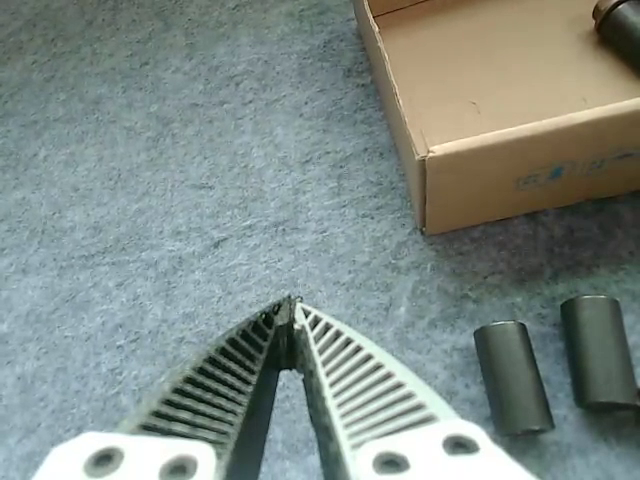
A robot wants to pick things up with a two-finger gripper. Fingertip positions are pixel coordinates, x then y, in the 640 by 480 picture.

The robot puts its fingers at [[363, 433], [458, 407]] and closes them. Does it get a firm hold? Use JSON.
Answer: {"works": false, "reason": "misses"}

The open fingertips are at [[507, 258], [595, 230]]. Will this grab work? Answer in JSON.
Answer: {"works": false, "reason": "misses"}

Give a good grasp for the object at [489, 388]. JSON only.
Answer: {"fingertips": [[447, 387], [570, 377]]}

